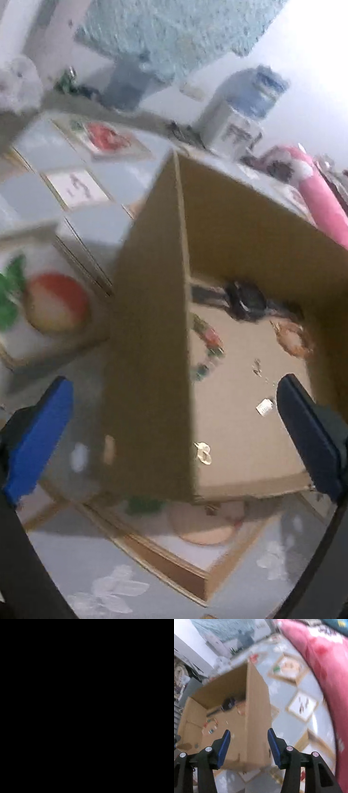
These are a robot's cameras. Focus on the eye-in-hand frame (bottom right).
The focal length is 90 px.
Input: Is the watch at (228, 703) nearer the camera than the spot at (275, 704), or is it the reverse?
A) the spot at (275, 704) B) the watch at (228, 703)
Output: A
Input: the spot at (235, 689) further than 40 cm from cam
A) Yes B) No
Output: B
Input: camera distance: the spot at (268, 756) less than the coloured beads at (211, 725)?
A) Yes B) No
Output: A
